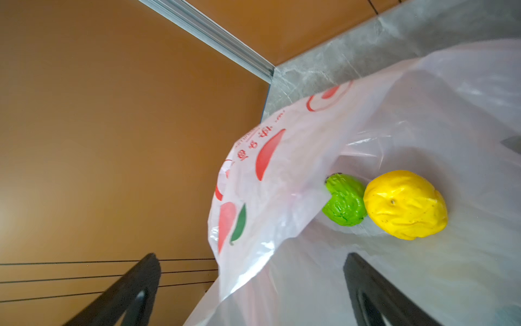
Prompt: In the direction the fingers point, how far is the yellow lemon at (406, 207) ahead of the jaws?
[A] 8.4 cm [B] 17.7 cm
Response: A

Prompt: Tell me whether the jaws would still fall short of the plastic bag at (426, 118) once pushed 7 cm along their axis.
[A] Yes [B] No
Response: A

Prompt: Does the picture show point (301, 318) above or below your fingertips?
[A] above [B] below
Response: B

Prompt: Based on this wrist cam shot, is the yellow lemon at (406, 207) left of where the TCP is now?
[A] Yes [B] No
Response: B

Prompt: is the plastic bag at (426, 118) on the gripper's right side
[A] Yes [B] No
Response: A

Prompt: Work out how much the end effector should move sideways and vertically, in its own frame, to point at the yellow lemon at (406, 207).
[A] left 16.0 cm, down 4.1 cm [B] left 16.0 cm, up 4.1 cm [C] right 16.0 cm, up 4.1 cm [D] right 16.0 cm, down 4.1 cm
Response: D

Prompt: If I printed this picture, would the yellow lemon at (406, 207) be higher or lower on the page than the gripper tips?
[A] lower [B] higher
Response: B

